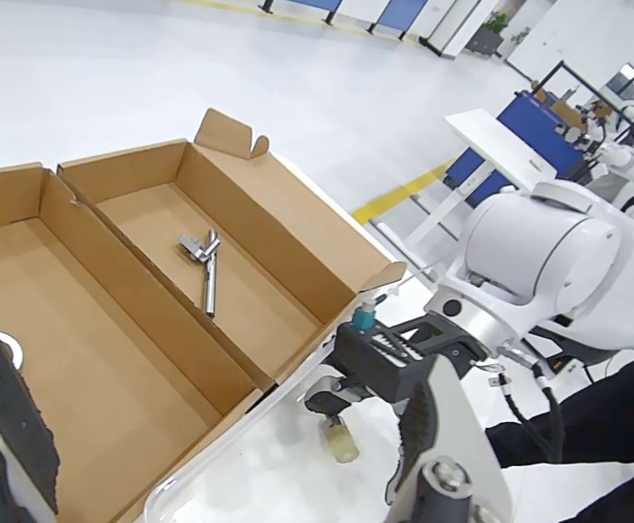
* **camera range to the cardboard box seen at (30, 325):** 0.32 m
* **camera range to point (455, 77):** 6.19 m
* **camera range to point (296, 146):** 2.60 m
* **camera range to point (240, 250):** 0.57 m
